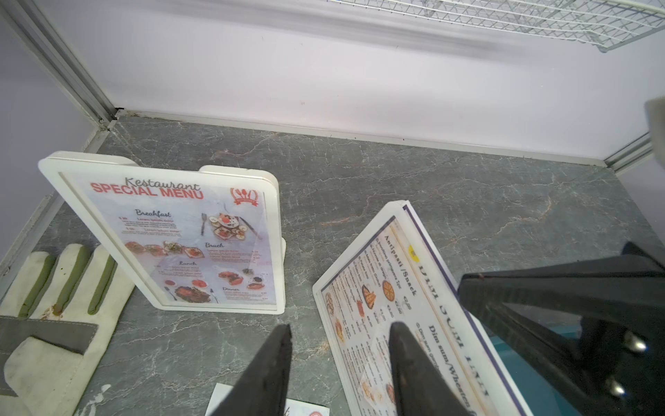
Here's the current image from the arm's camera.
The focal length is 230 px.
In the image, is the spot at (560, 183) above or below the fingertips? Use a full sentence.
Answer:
In the image, the spot at (560, 183) is above the fingertips.
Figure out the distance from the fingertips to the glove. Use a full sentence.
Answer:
From the end effector fingertips to the glove it is 407 mm.
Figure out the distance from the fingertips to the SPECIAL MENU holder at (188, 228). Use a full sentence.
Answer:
From the end effector fingertips to the SPECIAL MENU holder at (188, 228) it is 178 mm.
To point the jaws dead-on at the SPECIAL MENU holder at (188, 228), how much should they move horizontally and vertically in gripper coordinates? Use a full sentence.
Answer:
The sideways and vertical offset from the gripper's axis to the SPECIAL MENU holder at (188, 228) is 133 mm to the left and 25 mm down.
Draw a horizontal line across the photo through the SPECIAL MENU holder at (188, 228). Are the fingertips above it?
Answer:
No.
